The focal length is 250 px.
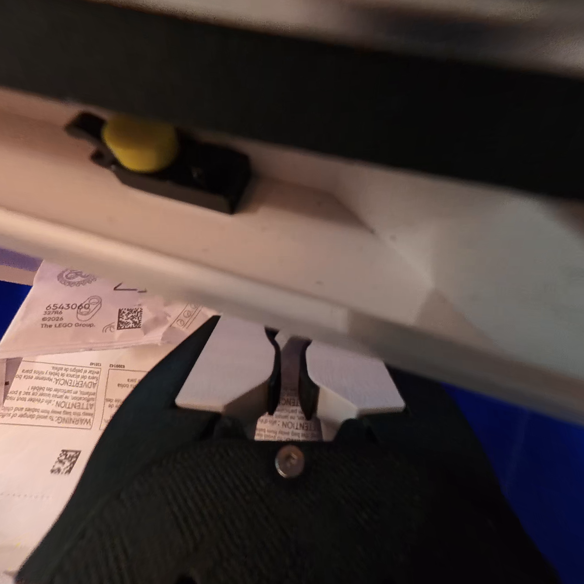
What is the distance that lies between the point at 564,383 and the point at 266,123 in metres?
0.036

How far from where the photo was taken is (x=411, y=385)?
0.228 feet

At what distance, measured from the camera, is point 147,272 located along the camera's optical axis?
2.8 cm

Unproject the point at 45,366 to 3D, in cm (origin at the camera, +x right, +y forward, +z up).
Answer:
(-14.4, 14.3, -4.3)

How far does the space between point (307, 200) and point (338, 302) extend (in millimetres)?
12

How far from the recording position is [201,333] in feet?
0.284

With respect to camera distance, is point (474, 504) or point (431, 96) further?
point (474, 504)

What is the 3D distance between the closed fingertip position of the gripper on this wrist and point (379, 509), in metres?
0.122

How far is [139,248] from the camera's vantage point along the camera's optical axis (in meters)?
0.025

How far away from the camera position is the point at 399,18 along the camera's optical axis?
14mm

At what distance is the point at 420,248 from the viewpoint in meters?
0.025

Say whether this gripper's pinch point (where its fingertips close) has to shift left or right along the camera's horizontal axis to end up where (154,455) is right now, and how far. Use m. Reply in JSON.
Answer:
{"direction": "left", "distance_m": 0.031}

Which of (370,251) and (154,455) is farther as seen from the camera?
(154,455)

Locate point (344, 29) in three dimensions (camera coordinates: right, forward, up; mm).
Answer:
(3, 15, 16)

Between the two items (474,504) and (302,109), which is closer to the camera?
(302,109)

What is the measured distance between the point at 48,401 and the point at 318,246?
0.627 feet

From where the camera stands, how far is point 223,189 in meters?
0.024

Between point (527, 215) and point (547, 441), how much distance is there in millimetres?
91

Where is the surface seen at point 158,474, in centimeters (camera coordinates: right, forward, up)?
(-2.6, 4.8, -3.6)

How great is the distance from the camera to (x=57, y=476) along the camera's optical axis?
124mm

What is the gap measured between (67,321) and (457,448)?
158 millimetres

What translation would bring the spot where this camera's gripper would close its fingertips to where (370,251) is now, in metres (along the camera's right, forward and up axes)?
(0.008, -0.127, -0.010)

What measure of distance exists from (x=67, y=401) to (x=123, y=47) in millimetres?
185

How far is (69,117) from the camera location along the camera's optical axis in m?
0.032
